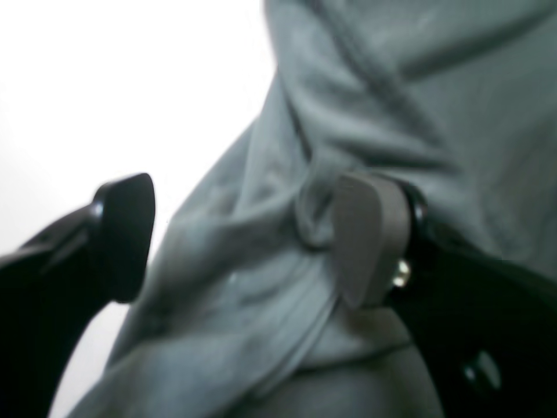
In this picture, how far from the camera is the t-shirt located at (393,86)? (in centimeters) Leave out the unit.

13.9

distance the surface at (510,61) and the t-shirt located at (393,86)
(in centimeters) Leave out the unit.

9.9

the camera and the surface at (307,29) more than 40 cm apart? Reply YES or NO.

NO

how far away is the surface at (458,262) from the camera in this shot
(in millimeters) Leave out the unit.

71

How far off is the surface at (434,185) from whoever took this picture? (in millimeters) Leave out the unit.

143

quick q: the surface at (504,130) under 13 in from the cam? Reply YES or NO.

YES

